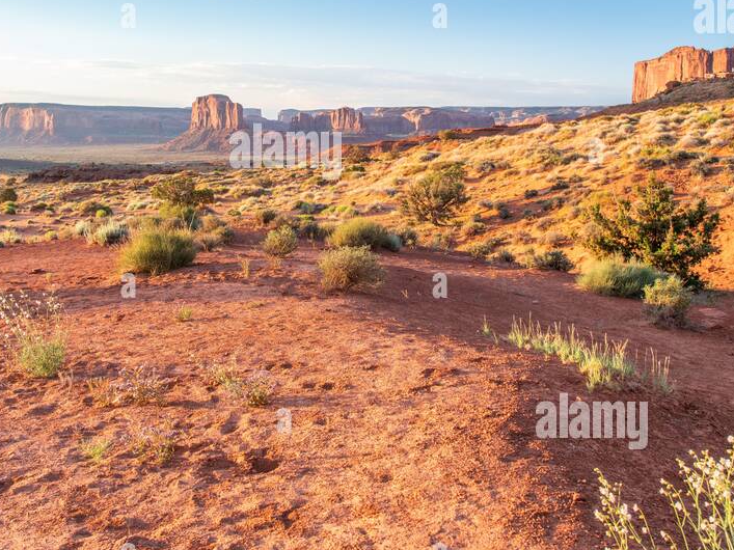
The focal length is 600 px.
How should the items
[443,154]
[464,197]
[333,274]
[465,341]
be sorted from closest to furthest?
[465,341] → [333,274] → [464,197] → [443,154]

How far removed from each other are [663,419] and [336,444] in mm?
3052

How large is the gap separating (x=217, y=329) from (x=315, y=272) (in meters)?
3.68

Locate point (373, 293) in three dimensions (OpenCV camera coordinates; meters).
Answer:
(0.05, 0.27, 10.48)

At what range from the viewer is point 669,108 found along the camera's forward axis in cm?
4205

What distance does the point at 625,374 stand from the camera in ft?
22.3

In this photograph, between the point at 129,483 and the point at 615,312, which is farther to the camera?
the point at 615,312

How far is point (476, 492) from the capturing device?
4464mm

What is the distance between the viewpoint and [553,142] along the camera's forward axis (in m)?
33.5

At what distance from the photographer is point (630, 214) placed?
1599 cm

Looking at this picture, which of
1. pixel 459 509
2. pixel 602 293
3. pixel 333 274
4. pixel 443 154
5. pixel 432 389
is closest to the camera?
pixel 459 509

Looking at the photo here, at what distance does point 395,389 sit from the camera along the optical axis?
247 inches

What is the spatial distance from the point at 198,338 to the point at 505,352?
384cm

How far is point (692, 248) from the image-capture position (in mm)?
15042

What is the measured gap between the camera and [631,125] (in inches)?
1345

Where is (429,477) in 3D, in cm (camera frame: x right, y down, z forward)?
(41, 144, 465)

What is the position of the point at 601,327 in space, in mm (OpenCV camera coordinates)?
(3716, 778, 10505)

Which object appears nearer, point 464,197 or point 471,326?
point 471,326

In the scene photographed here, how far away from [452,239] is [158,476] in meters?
17.2

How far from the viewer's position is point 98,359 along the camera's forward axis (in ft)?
23.0

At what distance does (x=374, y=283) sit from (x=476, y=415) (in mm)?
4996

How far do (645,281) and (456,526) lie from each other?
10.8 metres
